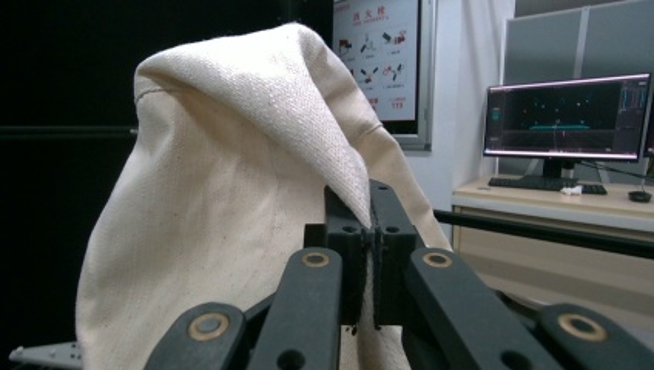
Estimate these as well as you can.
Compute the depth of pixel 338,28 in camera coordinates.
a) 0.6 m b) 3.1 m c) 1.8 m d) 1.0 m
c
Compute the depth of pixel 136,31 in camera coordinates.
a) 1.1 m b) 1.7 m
a
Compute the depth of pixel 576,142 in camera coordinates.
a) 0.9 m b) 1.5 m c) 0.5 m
b
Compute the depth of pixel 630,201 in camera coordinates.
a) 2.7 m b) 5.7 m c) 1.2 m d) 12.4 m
c
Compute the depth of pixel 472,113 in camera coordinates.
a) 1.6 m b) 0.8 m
a
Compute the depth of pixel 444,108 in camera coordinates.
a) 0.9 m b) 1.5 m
b
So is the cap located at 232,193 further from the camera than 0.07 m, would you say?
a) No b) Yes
b
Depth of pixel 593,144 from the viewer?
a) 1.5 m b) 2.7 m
a
